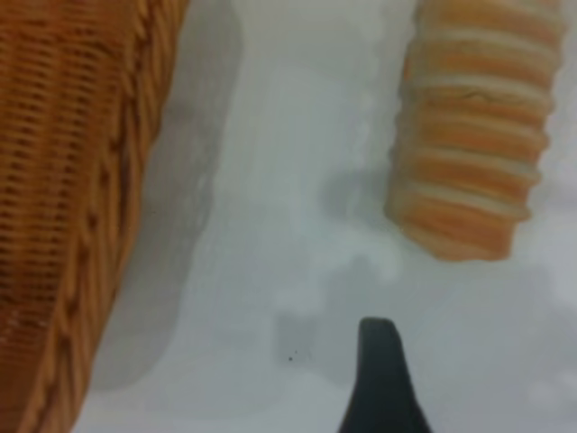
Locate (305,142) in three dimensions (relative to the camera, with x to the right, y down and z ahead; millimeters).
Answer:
(10, -37, 263)

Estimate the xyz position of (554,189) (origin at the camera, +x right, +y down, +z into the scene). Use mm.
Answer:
(126, -14, 258)

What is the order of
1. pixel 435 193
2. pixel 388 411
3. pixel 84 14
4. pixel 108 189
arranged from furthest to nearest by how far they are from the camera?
1. pixel 84 14
2. pixel 435 193
3. pixel 108 189
4. pixel 388 411

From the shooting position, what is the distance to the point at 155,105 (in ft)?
0.592

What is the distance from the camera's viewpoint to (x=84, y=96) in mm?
255

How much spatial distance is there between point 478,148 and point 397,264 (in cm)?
6.8

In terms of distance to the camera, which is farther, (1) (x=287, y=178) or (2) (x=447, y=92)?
(1) (x=287, y=178)

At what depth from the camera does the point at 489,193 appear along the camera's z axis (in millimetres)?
219

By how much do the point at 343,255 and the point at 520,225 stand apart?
0.274 feet

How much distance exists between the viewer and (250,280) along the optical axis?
0.861ft

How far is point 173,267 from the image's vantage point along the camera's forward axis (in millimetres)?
264

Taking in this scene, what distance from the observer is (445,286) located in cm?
25.9

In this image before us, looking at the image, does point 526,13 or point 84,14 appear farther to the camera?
point 84,14

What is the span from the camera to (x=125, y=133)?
0.173m

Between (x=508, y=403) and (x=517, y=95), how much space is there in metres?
0.140

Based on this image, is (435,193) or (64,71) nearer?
(435,193)

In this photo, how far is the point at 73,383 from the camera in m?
0.169

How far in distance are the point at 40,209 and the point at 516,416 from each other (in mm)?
239

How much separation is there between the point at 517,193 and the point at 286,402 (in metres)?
0.140

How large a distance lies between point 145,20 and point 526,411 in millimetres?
232

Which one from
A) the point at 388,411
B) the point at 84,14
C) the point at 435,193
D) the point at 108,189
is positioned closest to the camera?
the point at 388,411

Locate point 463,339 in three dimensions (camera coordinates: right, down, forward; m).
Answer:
(0.084, 0.056, 0.258)

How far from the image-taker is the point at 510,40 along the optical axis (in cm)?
22.2
